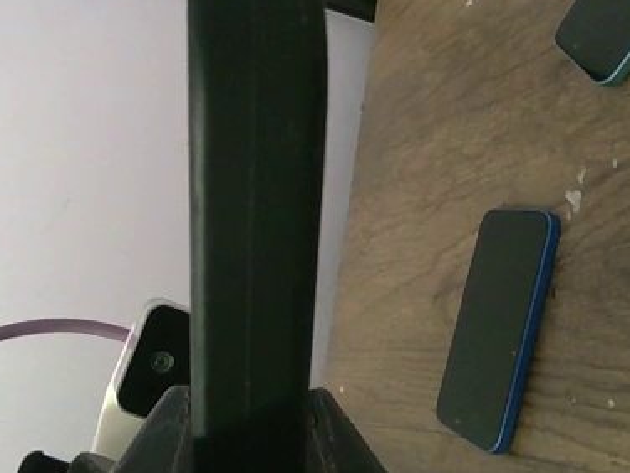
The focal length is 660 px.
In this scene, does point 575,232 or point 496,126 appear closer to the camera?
point 575,232

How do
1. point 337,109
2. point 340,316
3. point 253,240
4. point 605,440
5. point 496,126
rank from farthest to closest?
point 337,109 → point 340,316 → point 496,126 → point 605,440 → point 253,240

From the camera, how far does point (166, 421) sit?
7.9 centimetres

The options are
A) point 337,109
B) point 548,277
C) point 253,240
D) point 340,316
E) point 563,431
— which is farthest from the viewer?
point 337,109

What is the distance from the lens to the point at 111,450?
231 mm

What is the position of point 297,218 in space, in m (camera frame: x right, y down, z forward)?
(-0.002, -0.002, 0.063)

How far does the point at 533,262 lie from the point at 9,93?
57.1 centimetres

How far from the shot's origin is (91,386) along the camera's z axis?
672 millimetres

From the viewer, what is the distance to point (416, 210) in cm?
57.9

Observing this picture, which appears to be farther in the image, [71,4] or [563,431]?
[71,4]

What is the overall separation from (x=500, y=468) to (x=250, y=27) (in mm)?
399

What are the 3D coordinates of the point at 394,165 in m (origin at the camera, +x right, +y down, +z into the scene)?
(0.075, -0.069, 0.641)

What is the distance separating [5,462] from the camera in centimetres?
63.2

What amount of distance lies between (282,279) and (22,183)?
0.690 meters

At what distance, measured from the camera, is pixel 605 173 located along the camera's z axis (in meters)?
0.376

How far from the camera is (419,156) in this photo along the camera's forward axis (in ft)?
1.951

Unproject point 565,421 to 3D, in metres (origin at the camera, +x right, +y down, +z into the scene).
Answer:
(0.130, 0.097, 0.367)

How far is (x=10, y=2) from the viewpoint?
697 millimetres

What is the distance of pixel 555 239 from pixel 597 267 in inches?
1.48

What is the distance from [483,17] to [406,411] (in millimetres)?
321

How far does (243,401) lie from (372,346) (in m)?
0.539

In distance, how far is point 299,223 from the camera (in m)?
0.063
